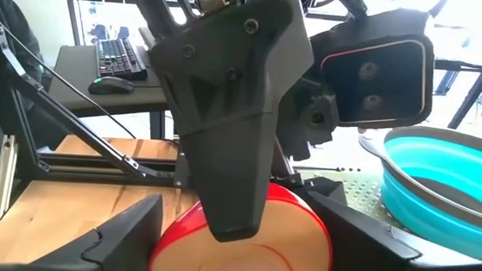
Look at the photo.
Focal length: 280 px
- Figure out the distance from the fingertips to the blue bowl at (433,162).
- approximately 42.9 centimetres
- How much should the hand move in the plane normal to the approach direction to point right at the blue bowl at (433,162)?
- 31.2 centimetres to the right, then 9.7 centimetres down
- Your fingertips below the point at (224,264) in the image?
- no
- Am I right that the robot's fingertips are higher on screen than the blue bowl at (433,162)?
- no
